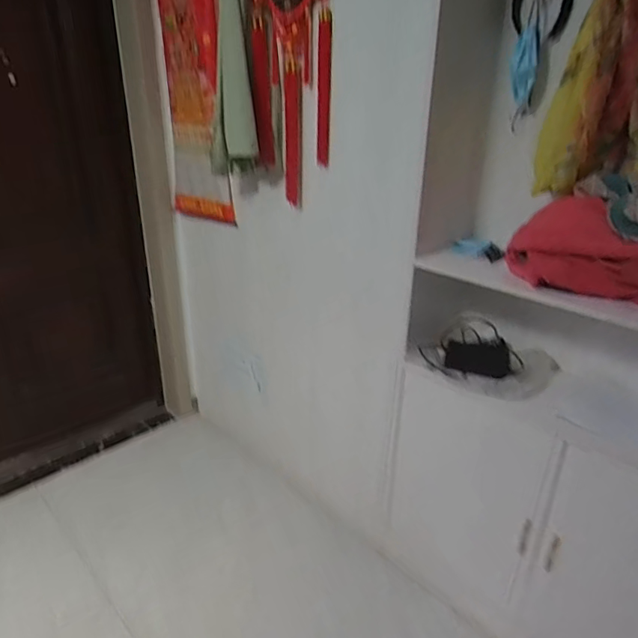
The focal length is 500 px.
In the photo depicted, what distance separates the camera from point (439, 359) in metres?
1.52

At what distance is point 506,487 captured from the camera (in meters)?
1.45

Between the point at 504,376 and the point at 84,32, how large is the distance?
1.95m

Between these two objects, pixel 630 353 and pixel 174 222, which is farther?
pixel 174 222

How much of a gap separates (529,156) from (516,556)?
1.12 m

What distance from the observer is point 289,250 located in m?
1.80

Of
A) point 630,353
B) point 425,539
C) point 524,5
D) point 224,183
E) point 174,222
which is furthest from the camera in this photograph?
point 174,222

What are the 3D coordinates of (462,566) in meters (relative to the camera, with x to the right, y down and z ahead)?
(0.460, 0.794, 1.608)

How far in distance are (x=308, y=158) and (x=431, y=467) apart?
3.467ft

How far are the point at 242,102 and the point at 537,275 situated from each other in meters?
1.00

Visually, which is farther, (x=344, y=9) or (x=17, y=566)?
(x=17, y=566)

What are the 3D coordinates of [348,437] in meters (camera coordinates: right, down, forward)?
(0.109, 0.436, 1.840)

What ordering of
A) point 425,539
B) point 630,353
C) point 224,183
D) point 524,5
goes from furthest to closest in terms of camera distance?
point 224,183, point 425,539, point 524,5, point 630,353

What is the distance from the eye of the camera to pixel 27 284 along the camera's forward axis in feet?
6.92

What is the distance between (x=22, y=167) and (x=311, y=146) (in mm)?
1197

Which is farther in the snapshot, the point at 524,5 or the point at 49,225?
the point at 49,225

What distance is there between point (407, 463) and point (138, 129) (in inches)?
67.12

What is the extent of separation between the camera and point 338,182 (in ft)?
4.97

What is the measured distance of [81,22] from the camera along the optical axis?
73.96 inches

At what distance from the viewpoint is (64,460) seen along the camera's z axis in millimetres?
2277

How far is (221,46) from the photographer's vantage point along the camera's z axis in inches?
59.35

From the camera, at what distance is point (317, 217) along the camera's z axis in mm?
1625

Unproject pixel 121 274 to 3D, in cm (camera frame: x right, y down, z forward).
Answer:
(-92.2, -20.8, 234.1)
